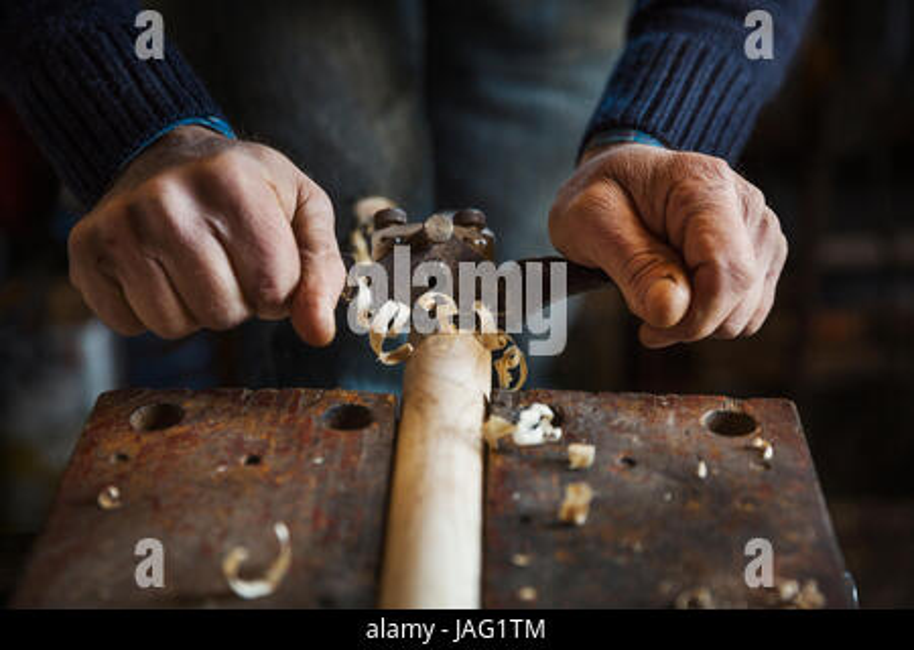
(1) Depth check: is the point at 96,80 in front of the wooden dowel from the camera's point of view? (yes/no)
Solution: No
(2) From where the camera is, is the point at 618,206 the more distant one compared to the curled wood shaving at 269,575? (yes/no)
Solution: Yes
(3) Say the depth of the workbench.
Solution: 520 mm
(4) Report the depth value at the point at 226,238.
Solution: 563 mm
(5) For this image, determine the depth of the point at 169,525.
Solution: 495 mm
